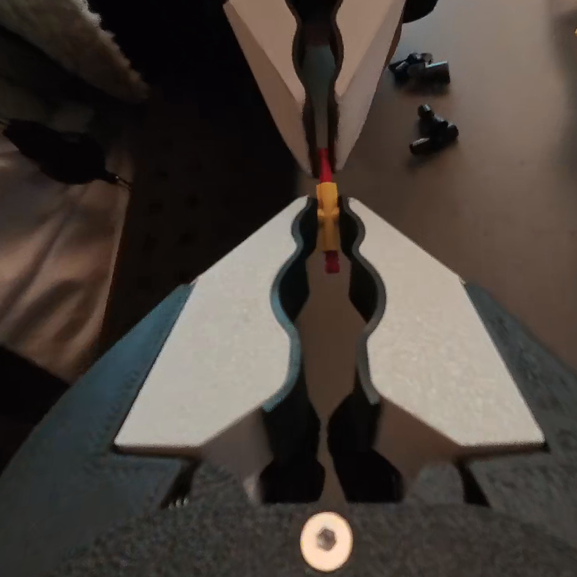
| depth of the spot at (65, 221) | 0.267 m |
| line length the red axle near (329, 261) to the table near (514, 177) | 0.106 m |
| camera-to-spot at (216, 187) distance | 0.229 m |
